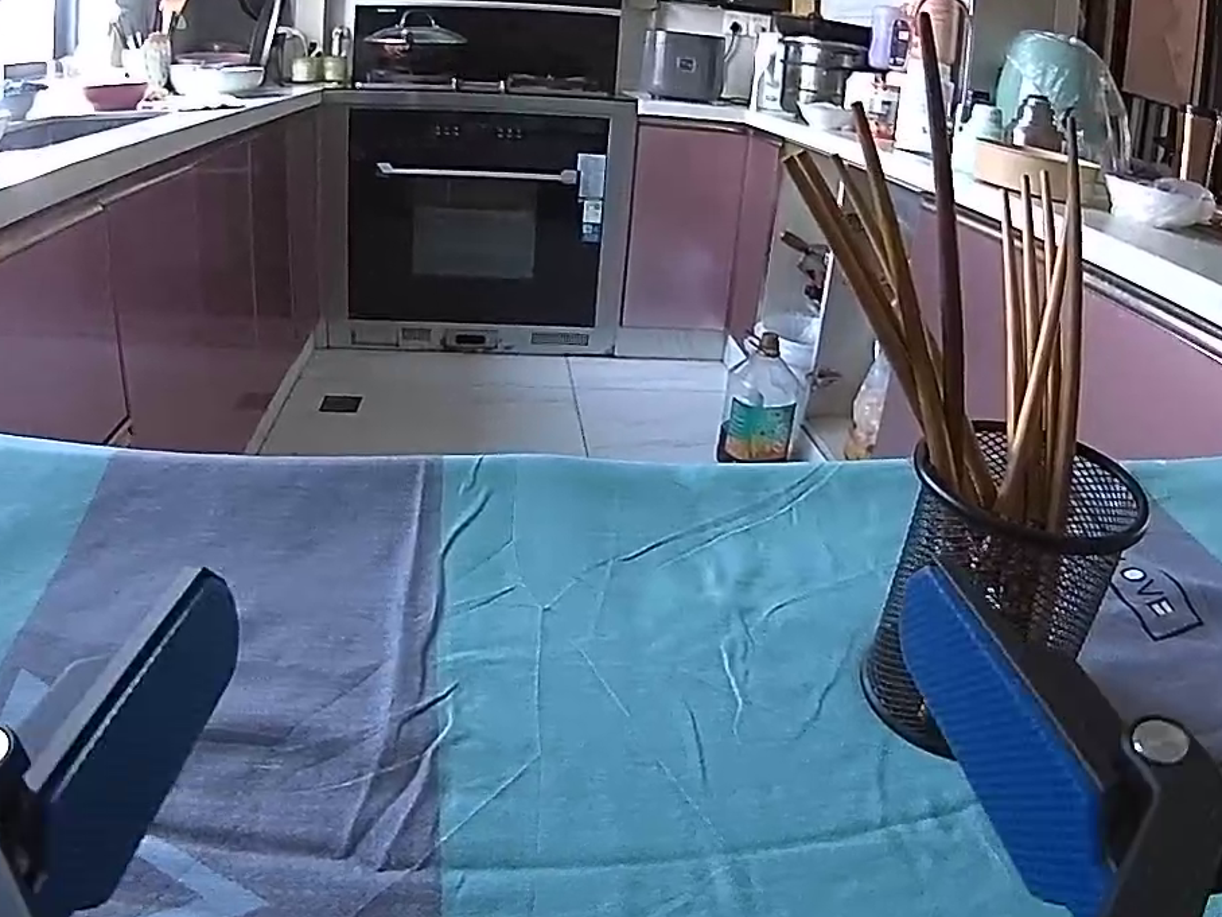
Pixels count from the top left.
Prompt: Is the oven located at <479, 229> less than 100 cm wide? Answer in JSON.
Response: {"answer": true}

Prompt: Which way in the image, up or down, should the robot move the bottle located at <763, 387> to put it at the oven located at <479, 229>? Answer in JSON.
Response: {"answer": "up"}

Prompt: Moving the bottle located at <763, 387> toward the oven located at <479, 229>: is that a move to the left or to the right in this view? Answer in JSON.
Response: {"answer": "left"}

